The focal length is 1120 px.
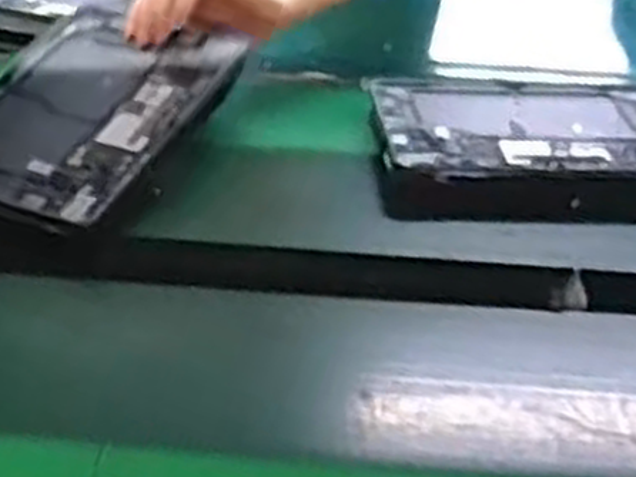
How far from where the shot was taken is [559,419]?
659 millimetres

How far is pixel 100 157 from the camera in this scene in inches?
32.05

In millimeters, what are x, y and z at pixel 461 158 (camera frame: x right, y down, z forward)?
(109, -61, 871)

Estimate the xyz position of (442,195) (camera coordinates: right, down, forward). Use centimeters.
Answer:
(9.3, -3.2, 85.1)

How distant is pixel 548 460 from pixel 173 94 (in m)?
0.40

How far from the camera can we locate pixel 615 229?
85.2cm

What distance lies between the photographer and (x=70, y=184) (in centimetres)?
79.4

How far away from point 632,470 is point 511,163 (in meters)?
0.30

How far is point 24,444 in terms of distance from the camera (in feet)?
1.96

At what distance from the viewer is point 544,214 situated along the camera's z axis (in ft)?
2.82

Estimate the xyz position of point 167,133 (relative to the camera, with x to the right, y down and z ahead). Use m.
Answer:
(-0.112, -0.078, 0.828)

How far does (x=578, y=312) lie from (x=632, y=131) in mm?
237

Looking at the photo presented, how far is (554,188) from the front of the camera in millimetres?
854

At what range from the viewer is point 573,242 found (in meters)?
0.84

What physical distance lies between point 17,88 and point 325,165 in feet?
0.85

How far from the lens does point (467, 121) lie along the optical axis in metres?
0.94
